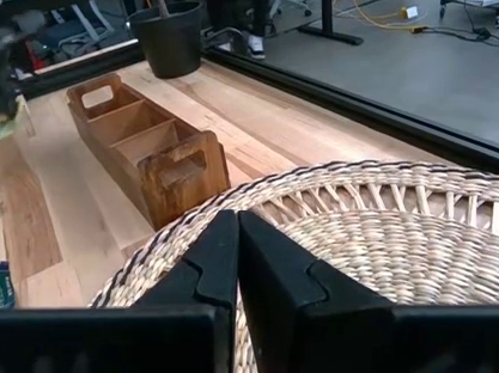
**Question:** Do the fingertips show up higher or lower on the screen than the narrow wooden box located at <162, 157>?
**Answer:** The fingertips are lower in the camera image.

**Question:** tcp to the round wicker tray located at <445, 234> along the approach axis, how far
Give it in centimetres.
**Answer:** Something like 13 cm.

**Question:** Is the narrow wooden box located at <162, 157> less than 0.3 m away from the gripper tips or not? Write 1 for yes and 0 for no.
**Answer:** 1

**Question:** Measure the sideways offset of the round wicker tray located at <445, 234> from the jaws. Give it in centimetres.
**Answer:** Something like 15 cm right.

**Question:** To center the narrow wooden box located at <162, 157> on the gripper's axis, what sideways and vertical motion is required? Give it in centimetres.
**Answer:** It's 5 cm left and 5 cm down.

